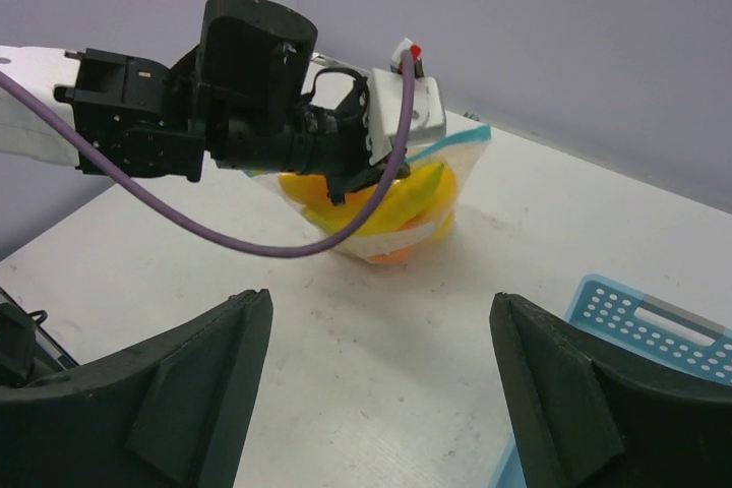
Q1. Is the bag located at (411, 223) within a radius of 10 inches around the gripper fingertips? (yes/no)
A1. no

